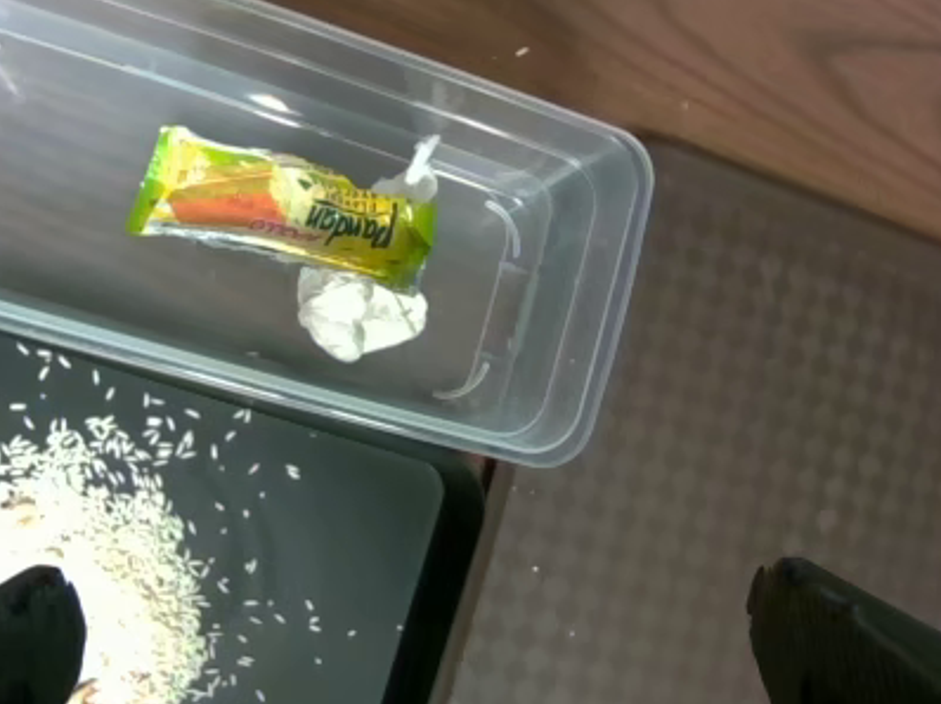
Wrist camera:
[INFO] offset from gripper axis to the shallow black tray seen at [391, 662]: left 0.01 m, down 0.24 m
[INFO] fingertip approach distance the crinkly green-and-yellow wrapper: 0.26 m
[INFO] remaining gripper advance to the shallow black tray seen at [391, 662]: 0.19 m
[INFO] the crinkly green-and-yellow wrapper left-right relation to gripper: left
